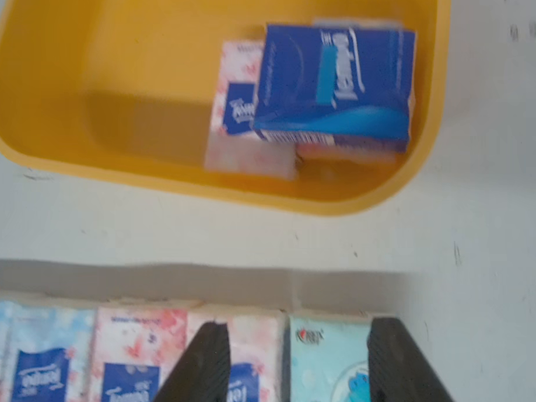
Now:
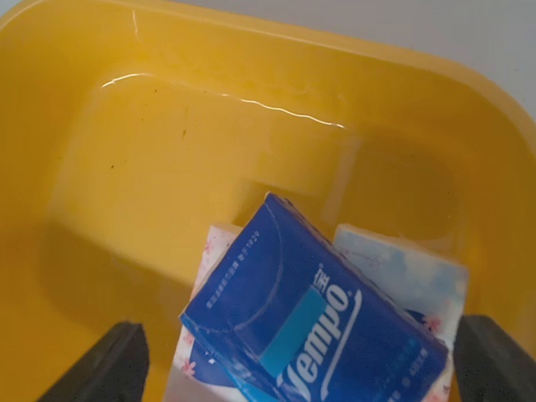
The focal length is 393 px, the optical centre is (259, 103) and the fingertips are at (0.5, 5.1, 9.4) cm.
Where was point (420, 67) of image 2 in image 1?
out of view
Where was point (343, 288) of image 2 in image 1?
[341, 32]
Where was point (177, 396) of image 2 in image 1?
[216, 149]
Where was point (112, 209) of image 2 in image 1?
[140, 70]
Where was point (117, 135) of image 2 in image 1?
[135, 18]
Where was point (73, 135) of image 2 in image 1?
[99, 29]
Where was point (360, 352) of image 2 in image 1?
[368, 56]
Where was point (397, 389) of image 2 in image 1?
[398, 57]
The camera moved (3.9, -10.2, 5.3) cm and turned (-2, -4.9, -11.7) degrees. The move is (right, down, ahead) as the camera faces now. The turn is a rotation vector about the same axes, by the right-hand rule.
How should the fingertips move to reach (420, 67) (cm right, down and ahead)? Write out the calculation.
Same point in image 1: out of view, so can't triangulate
Depth ≈ 13.9 cm
Right of the camera = (x - centre x) × depth / focal length = (420 - 259) × 13.9 / 393 = 5.7 cm
Down from the camera = (y - centre y) × depth / focal length = (67 - 103) × 13.9 / 393 = -1.3 cm
Offset = (right, down, depth) - fingertips = (5.7, -1.3, 13.9) - (0.5, 5.1, 9.4) = (5.2, -6.4, 4.5) cm
Between the fingers? no
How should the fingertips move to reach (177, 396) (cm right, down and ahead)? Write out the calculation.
Same point in image 1: (216, 149)
Lens distortion: small
Without the rotation = (216, 149) rotated by (2, 4.9, 11.7) degrees = (243, 129)
Parallax in y = 129 - 396 = -267 px
Pixels from centre = 129 - 103 = 26 px
Depth = (focal length × move down - pixels from centre × move ahead) / parallax = (393 × (-10.2) - 26 × 5.3) / (-267) = (-4008.6 - 137.8) / (-267) = -4146.4 / (-267) = 15.5 cm
Right of the camera ≈ -3.3 cm
Down from the camera ≈ 10.8 cm
Offset = (right, down, depth) - fingertips = (-3.3, 10.8, 15.5) - (0.5, 5.1, 9.4) = (-3.8, 5.7, 6.1) cm
Between the fingers? no
